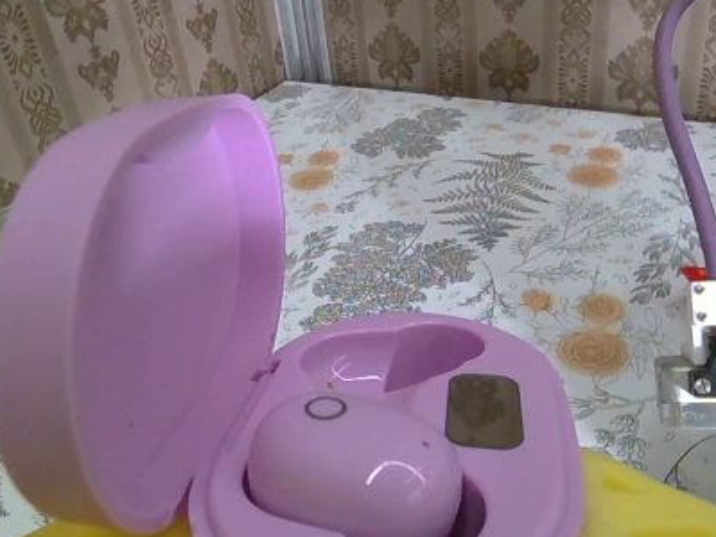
- the purple earbud maximum length: 2.1 cm
- camera depth of the purple charging case: 7.6 cm
- the purple earbud depth estimate: 6.4 cm
